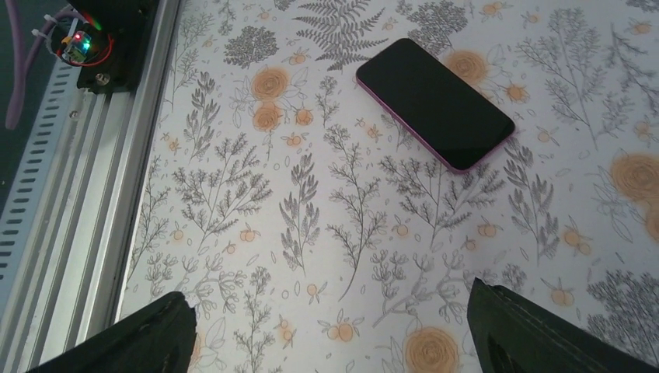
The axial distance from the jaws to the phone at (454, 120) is 22.4 cm.
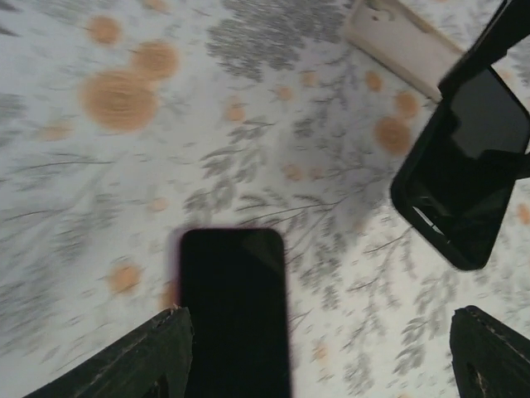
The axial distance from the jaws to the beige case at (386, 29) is 32.6 cm.
